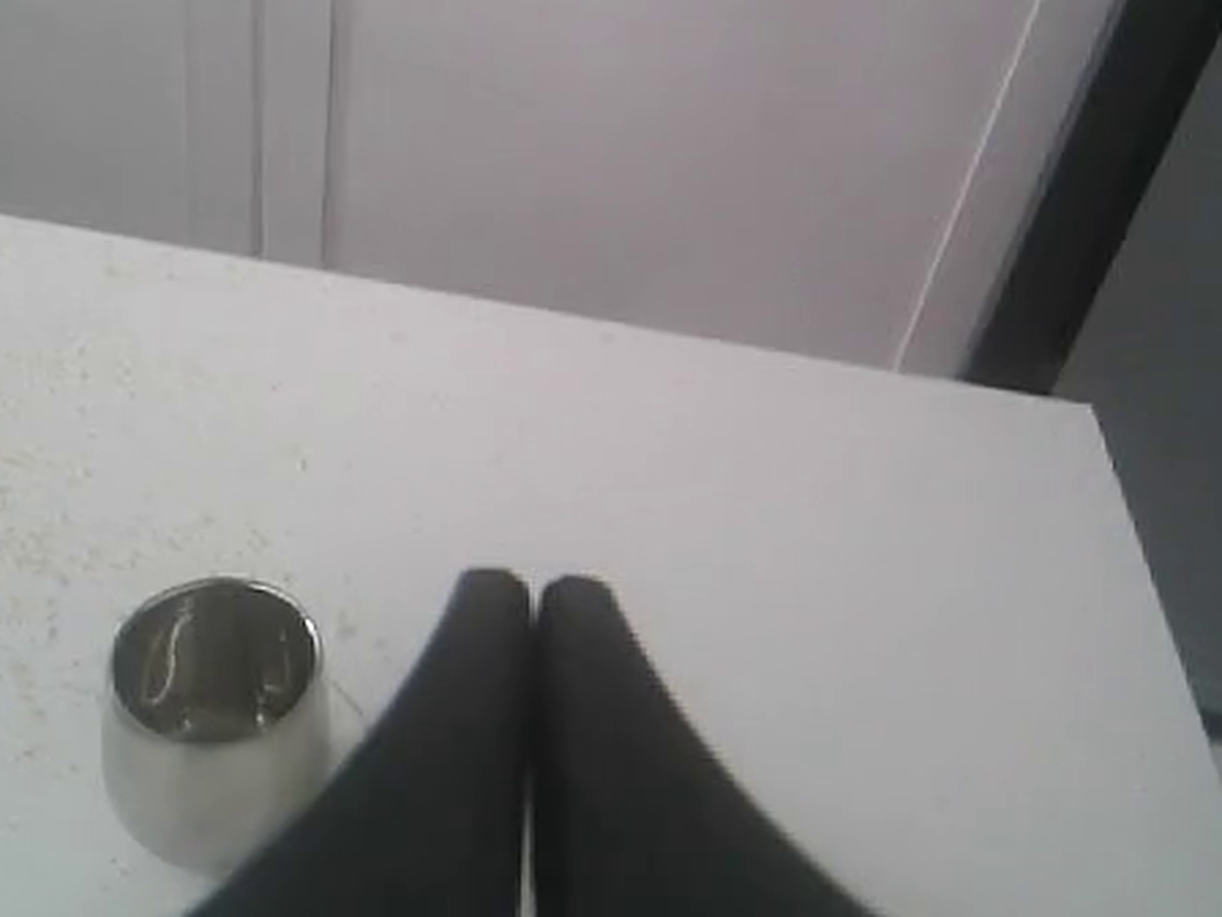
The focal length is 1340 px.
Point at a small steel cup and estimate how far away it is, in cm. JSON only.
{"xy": [214, 738], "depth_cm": 44.3}
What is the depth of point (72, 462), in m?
0.628
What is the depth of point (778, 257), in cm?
108.2
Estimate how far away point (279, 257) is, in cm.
115.0
